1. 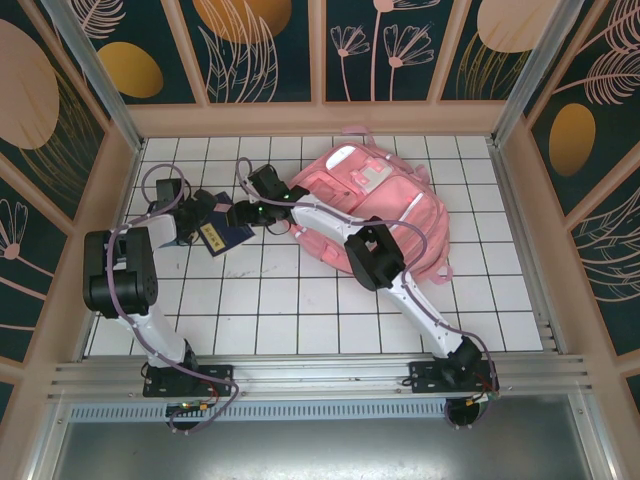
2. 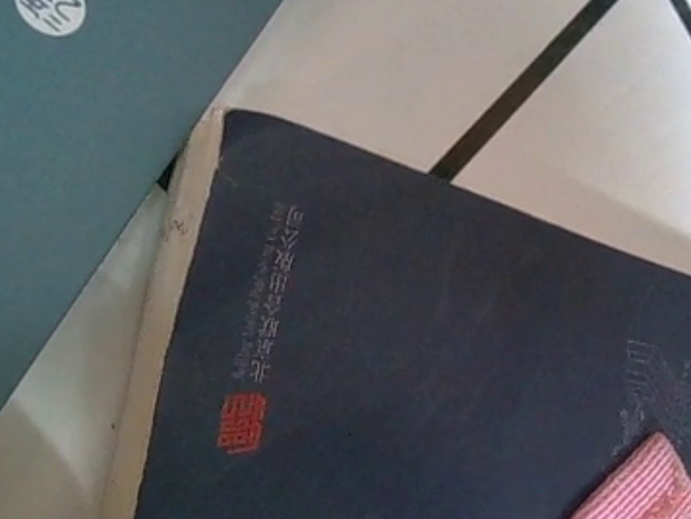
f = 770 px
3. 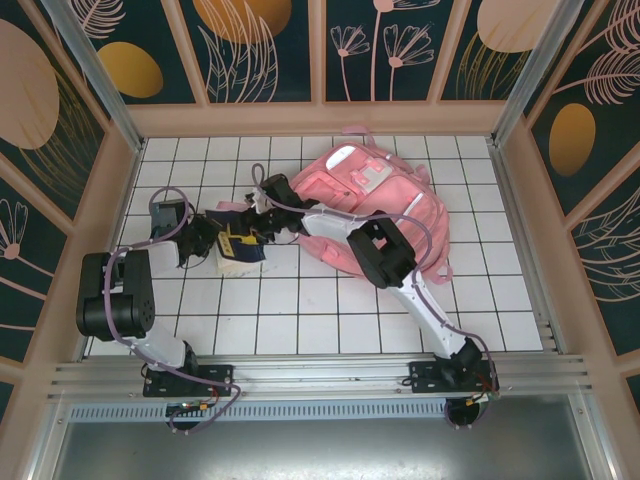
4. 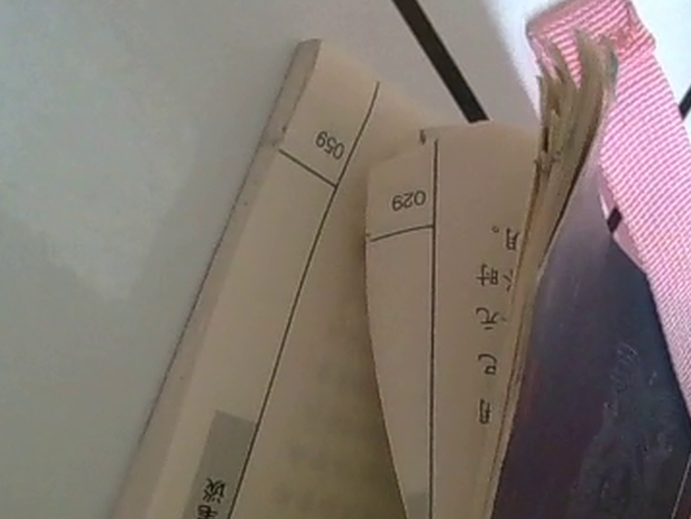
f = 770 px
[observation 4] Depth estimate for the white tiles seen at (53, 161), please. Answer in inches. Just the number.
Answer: 3.6
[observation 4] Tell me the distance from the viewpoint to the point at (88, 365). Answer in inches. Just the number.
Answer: 3.7
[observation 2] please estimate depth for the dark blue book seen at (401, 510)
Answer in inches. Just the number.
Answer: 4.2
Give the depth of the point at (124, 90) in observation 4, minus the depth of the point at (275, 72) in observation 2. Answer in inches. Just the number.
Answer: -0.8
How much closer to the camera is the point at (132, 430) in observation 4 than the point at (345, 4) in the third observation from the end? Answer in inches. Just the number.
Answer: 0.9
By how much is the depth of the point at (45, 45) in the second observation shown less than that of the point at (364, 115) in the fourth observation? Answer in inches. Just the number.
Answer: 0.8
